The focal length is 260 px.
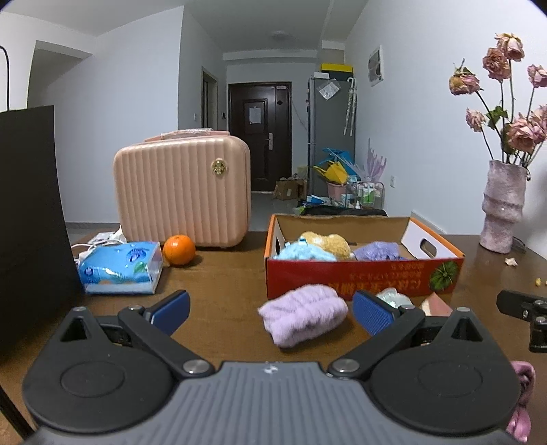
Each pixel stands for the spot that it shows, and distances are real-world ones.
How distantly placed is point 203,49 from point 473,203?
3.637 metres

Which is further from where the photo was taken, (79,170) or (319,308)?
(79,170)

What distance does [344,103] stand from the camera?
2.703 meters

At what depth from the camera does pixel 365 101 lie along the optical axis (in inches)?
91.51

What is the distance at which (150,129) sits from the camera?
2468 millimetres

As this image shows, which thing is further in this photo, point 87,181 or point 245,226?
point 87,181

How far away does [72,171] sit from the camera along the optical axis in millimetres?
2630

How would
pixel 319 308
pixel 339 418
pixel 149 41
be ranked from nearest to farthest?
pixel 339 418
pixel 319 308
pixel 149 41

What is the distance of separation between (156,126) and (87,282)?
8.637 ft

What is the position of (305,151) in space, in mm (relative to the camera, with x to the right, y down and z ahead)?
(611, -1452, 4634)

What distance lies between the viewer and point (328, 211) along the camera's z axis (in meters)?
1.323

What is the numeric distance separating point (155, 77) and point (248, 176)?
2.641m

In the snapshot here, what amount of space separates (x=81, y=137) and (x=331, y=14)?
3.445 m

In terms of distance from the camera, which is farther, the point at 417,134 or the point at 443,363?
the point at 417,134

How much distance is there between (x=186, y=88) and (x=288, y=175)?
2.675m

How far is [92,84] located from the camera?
7.392 feet

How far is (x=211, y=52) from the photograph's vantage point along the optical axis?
10.490ft

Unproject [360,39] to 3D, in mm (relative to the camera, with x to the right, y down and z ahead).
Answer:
(977, -2102, 2145)

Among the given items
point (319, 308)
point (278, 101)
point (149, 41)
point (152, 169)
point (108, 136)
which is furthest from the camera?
point (278, 101)

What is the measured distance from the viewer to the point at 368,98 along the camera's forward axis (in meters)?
2.219

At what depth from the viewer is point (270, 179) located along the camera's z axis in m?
4.825

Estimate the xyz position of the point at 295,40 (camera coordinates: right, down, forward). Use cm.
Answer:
(37.6, -302.6, 329.6)

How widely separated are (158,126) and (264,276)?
2.659 m
